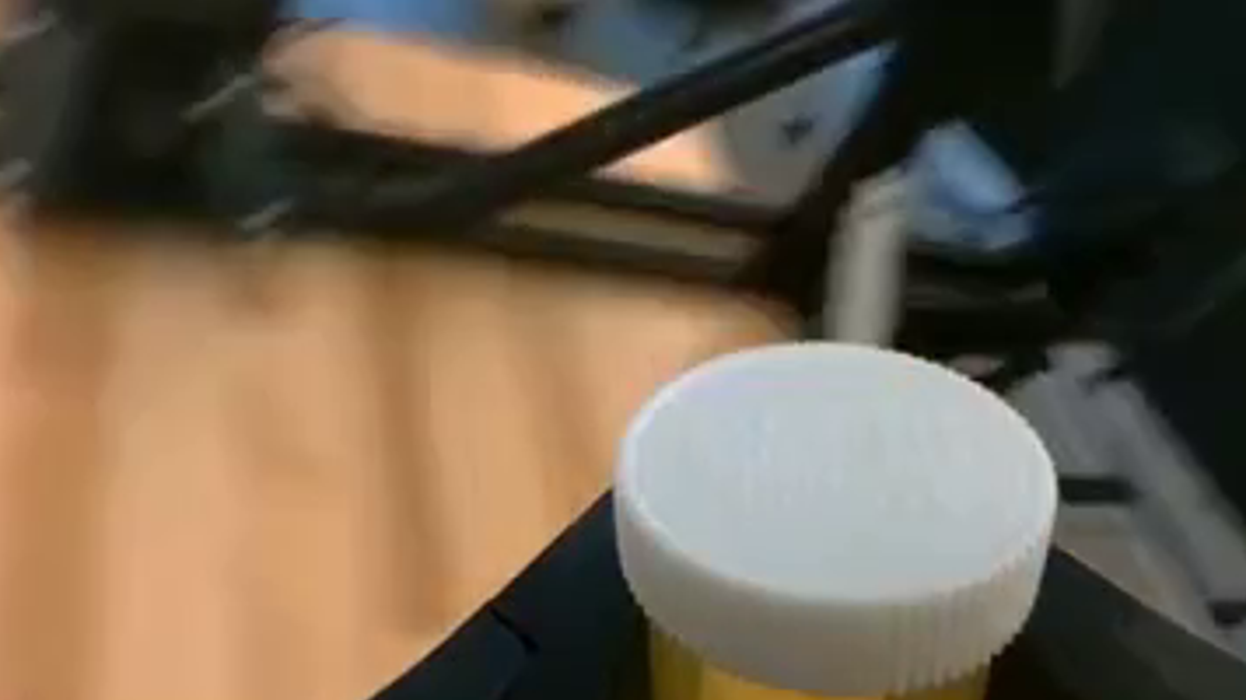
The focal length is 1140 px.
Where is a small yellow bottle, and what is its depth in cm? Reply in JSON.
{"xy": [838, 488], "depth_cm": 6.8}
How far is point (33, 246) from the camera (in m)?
0.48
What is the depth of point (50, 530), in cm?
40.4
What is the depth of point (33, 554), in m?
0.40
